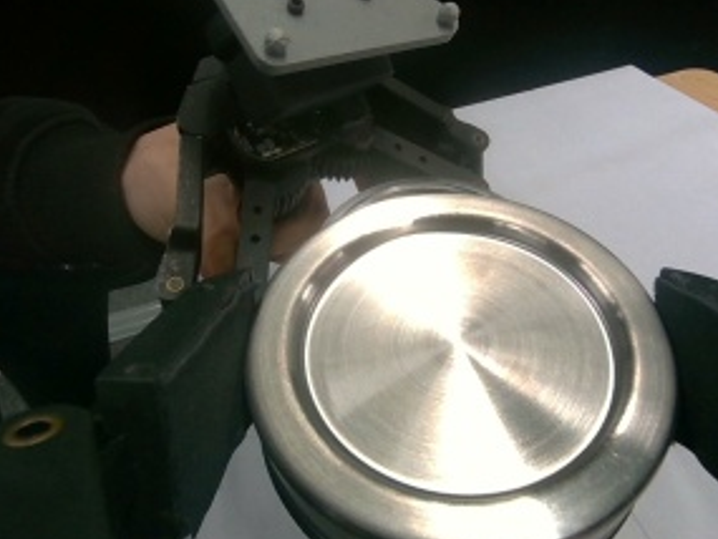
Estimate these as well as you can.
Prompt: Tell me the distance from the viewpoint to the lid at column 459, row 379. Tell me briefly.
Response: Roughly 7.9 cm.

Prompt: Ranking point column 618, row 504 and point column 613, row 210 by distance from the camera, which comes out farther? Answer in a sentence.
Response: Point column 613, row 210 is deeper.

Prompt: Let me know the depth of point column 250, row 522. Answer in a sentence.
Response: Its depth is about 26.8 cm.

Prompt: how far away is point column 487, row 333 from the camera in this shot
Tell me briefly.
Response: About 8.3 cm.

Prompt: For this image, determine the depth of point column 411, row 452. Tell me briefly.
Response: Approximately 7.3 cm.

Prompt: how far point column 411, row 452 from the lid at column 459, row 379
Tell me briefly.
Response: Somewhere around 1.3 cm.

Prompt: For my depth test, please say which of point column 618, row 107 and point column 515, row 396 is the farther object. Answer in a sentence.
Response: Point column 618, row 107 is the farther one.

